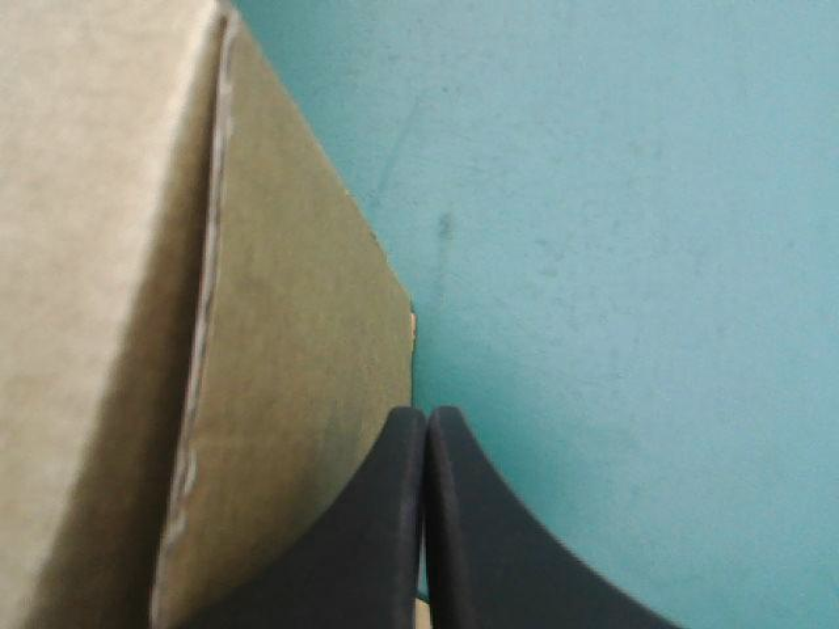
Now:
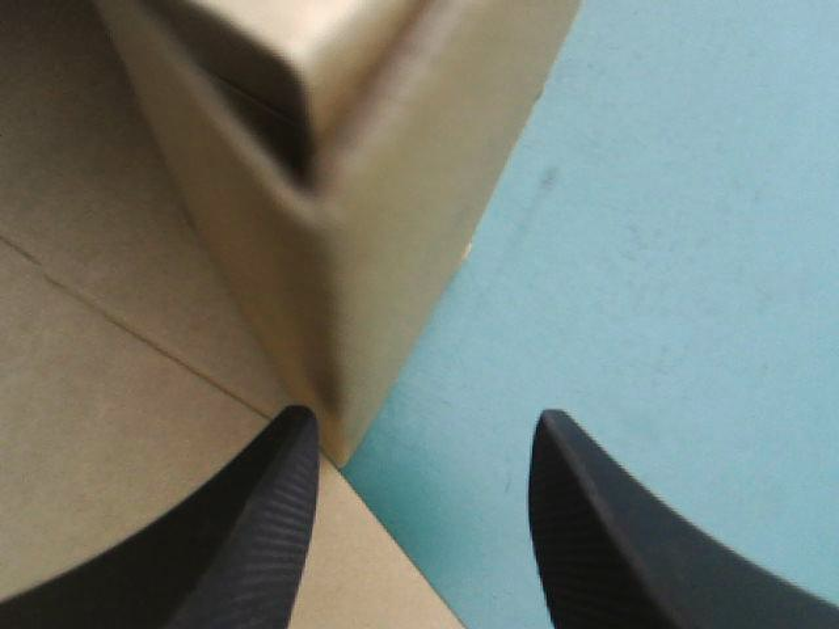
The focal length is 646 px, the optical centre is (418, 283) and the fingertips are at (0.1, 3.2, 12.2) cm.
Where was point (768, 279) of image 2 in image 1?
[698, 236]
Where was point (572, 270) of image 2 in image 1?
[498, 311]
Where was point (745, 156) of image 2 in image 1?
[632, 113]
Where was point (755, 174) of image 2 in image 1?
[648, 127]
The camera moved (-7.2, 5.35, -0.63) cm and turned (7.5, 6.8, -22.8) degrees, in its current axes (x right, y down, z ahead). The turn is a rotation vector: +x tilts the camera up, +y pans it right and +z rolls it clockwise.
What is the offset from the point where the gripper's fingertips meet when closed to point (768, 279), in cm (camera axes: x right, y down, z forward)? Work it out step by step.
Same point in image 1: (698, 236)
Lens distortion: small
With the camera's turn undone = (698, 236) rotated by (-7.5, -6.8, 22.8) degrees = (595, 413)
Shift in x = 595 - 768 = -173 px
Pixels from centre = 595 - 418 = 177 px
Depth = (focal length * move right - pixels from centre * move ahead) / shift = (646 * (-7.2) - 177 * (-0.63)) / (-173) = (-4651.2 - (-111.51)) / (-173) = -4539.69 / (-173) = 26.2 cm
Right of the camera = (x - centre x) * depth / focal length = (768 - 418) * 26.2 / 646 = 14.2 cm
Down from the camera = (y - centre y) * depth / focal length = (279 - 283) * 26.2 / 646 = -0.2 cm
From the fingertips = (right, down, depth) - fingertips = (14.2, -0.2, 26.2) - (0.1, 3.2, 12.2) = (14.1, -3.4, 14.0) cm
Between the fingers? no
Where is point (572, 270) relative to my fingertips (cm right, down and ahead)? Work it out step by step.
Same point in image 1: (498, 311)
Lens distortion: small
With the camera's turn undone = (498, 311) rotated by (-7.5, -6.8, 22.8) degrees = (389, 408)
Shift in x = 389 - 572 = -183 px
Pixels from centre = 389 - 418 = -29 px
Depth = (focal length * move right - pixels from centre * move ahead) / shift = (646 * (-7.2) - (-29) * (-0.63)) / (-183) = (-4651.2 - 18.27) / (-183) = -4669.47 / (-183) = 25.5 cm
Right of the camera = (x - centre x) * depth / focal length = (572 - 418) * 25.5 / 646 = 6.1 cm
Down from the camera = (y - centre y) * depth / focal length = (270 - 283) * 25.5 / 646 = -0.5 cm
From the fingertips = (right, down, depth) - fingertips = (6.1, -0.5, 25.5) - (0.1, 3.2, 12.2) = (6.0, -3.7, 13.3) cm
Between the fingers? no
